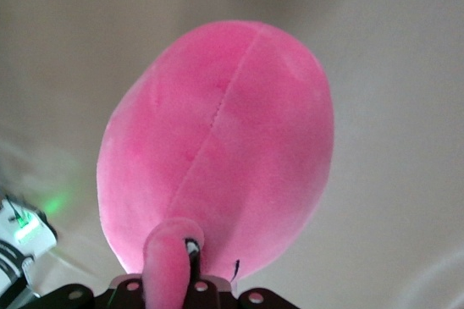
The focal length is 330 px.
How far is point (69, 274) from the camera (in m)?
1.24
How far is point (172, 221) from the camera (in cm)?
14.5
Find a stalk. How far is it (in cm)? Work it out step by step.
Position in the image: (168, 280)
Edges: (142, 280), (187, 290)
Size in the image = √((187 − 142)² + (290 − 280)²) = 46 px
Actual size ≈ 1.7 cm
Depth = focal length × actual size ÷ size in the image = 330 × 1.7 ÷ 46 = 12.2 cm
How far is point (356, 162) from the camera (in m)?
0.47
